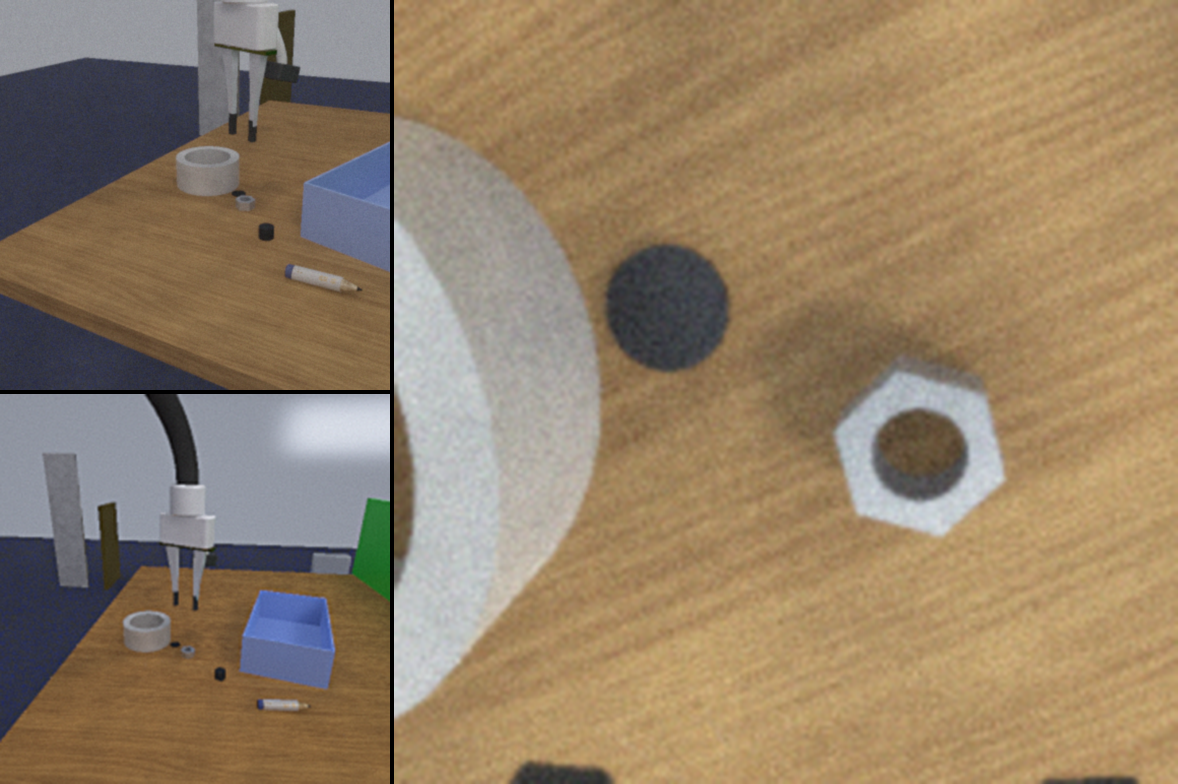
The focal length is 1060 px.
Given 0.3 meters, is the coin at 667,308 nearer the camera than that?
Yes

How far off is the nut at 900,486 from whoever took this picture? Reply in plain English.
The nut at 900,486 lies at roughly 0.182 meters from the camera.

Can you measure the nut at 900,486 to the coin at 667,308? Reply in plain English.
The distance from the nut at 900,486 to the coin at 667,308 is 0.052 meters.

Say the depth of point 771,579. Reply in plain English.
Point 771,579 is at a depth of 0.199 meters.

